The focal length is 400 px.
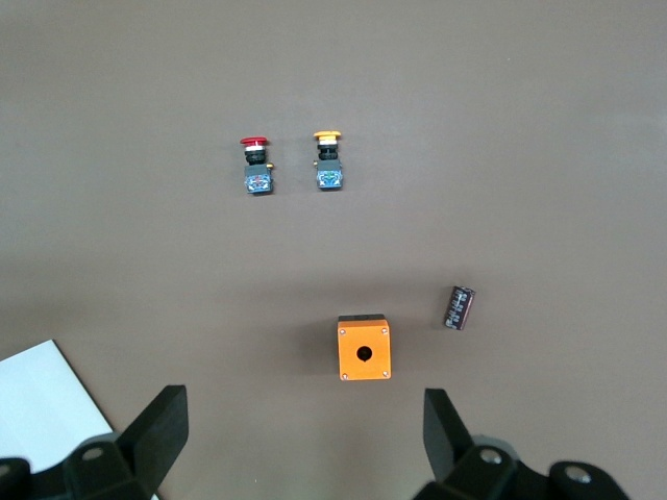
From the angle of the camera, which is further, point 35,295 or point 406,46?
point 35,295

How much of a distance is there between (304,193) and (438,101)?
0.236 metres

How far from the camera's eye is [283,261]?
61.8cm

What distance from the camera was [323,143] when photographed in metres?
0.571

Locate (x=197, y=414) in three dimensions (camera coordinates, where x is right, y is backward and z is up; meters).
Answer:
(-0.225, -0.652, -0.264)

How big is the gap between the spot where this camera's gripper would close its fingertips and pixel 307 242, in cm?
45.7

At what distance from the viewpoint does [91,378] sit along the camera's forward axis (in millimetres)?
646

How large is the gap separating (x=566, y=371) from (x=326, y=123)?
537 mm

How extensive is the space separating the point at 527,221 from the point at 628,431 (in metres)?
0.387

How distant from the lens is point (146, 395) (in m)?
0.649

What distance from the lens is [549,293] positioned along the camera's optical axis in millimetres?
618

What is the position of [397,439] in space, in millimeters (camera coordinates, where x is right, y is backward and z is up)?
(100, -653, -305)

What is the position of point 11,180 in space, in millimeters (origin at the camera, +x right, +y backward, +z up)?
(-493, -608, 108)

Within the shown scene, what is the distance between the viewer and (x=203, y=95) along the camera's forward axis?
588mm

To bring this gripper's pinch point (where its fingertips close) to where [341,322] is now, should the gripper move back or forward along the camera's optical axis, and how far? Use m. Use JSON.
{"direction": "forward", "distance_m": 0.435}

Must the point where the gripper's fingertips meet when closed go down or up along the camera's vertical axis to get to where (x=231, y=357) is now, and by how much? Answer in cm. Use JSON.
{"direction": "down", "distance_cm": 10.9}

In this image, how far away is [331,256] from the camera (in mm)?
616

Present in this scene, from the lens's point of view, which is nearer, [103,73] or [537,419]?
[103,73]

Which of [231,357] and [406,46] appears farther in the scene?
[231,357]

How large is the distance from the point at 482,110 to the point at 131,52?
51.7 centimetres

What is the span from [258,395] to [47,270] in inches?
15.17

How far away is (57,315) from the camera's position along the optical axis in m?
0.633

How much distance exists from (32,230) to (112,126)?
0.206 m

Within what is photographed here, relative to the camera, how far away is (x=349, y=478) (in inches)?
26.14

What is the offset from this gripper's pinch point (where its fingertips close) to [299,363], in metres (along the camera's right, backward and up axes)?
(-0.047, -0.475, -0.117)
